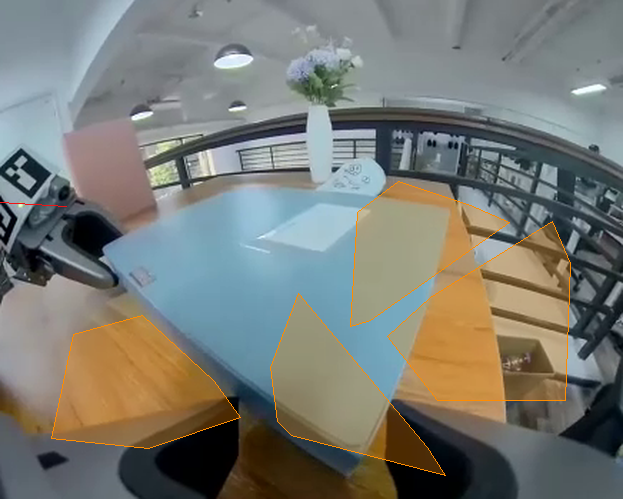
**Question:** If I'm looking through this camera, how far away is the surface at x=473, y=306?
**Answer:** It's about 6.4 in away.

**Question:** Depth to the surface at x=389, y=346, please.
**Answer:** That's 3.3 in.

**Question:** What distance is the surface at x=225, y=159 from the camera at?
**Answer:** Looks like 299.9 in.

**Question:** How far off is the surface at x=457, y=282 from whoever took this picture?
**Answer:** Around 7.7 in.

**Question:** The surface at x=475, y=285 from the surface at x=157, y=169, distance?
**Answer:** About 307.4 in.

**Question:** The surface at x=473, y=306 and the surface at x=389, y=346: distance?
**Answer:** Estimated: 5.4 in.

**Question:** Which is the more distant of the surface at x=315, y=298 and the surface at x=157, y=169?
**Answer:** That would be the surface at x=157, y=169.

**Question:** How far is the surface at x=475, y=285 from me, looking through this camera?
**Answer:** The surface at x=475, y=285 sits about 7.5 in away.

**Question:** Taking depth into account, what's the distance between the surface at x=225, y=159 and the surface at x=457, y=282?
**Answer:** I'd say 346.4 in.

